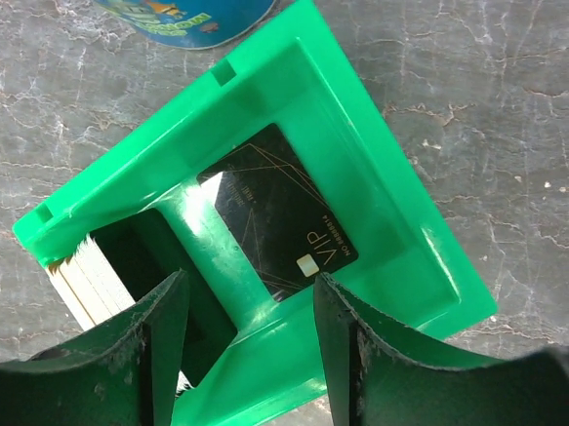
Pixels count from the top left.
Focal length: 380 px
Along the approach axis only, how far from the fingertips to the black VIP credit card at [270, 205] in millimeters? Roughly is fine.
62 mm
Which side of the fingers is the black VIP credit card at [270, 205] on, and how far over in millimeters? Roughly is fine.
Right: 11 mm
